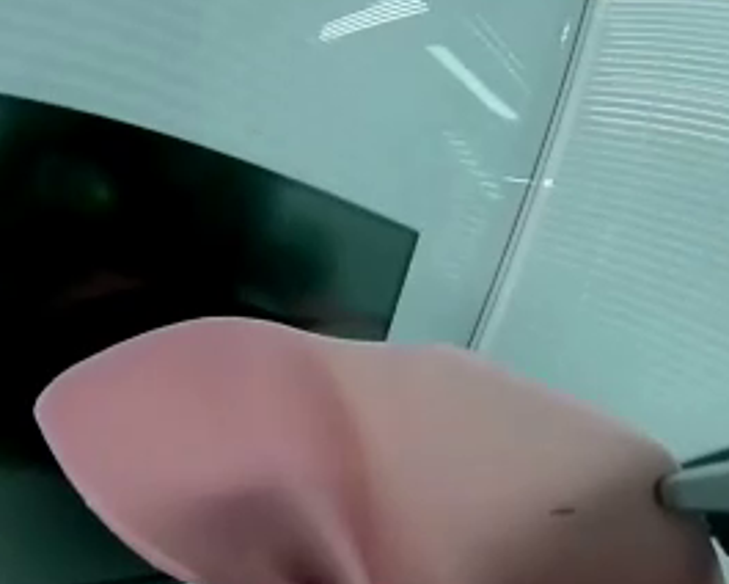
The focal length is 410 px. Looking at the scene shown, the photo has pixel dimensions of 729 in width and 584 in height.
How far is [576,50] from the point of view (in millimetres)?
789

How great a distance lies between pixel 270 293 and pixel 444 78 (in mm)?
467

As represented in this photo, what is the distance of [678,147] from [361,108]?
1.808 feet

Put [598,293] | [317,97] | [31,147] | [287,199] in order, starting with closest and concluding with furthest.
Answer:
[31,147] → [287,199] → [317,97] → [598,293]

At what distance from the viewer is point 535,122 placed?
77.2cm

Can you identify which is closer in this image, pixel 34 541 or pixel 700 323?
pixel 34 541

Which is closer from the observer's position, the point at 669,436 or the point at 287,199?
the point at 287,199

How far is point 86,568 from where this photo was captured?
242mm

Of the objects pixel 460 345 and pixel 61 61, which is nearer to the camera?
pixel 61 61

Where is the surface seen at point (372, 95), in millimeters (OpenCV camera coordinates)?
(12, -253, 533)

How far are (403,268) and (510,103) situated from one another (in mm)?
497

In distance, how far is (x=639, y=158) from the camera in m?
0.69

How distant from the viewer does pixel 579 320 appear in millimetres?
710

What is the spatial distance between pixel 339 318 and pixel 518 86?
23.71 inches

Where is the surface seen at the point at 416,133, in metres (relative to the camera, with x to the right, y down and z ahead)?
(0.074, -0.225, 0.596)

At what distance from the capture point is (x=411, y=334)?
706 mm

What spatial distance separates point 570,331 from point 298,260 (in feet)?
1.92

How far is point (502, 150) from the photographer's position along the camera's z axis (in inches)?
28.66

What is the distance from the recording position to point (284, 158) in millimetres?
479

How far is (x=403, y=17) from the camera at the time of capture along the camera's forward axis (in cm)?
52.9

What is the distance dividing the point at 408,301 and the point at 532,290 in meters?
0.27

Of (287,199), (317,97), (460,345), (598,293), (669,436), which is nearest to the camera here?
(287,199)

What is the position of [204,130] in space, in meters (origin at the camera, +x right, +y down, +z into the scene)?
(-0.159, -0.170, 0.414)
